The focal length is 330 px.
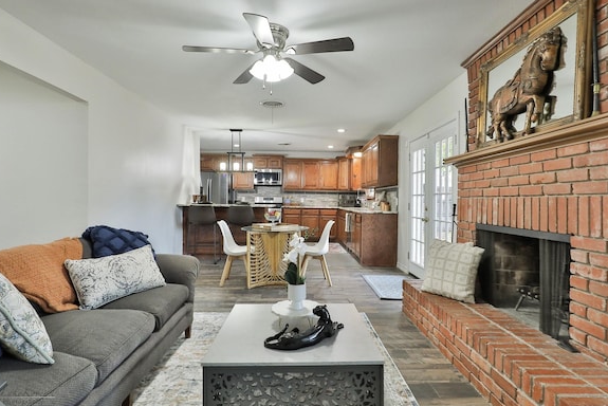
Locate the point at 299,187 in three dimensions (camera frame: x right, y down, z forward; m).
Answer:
(-0.11, -0.41, 8.78)

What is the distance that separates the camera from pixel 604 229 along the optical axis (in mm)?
1571

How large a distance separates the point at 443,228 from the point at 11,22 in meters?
4.24

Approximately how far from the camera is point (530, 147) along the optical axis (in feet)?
6.78

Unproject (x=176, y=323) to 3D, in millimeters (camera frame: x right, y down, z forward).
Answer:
(-891, 835, 2328)

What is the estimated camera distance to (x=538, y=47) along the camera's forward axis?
6.68 ft

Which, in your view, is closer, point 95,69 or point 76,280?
point 76,280

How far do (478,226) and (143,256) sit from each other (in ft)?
8.70

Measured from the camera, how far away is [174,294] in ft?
7.65

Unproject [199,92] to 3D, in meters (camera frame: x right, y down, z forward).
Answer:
(-1.27, -1.34, 4.03)

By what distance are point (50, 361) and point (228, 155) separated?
7.07 meters

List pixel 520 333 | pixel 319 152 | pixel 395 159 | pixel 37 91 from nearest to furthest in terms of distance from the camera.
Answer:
1. pixel 520 333
2. pixel 37 91
3. pixel 395 159
4. pixel 319 152

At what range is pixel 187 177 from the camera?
6348 mm

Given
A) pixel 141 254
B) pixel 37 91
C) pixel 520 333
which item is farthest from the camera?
pixel 37 91

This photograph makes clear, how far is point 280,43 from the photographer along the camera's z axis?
2.46 metres

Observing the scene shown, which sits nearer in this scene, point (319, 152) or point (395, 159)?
point (395, 159)

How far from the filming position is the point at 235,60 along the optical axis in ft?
9.92

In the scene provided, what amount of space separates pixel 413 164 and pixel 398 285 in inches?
69.9

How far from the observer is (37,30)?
254 centimetres

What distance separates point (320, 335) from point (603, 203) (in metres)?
1.49

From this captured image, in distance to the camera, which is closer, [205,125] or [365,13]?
[365,13]

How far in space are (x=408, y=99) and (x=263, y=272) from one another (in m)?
2.89

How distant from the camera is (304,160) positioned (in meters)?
8.76
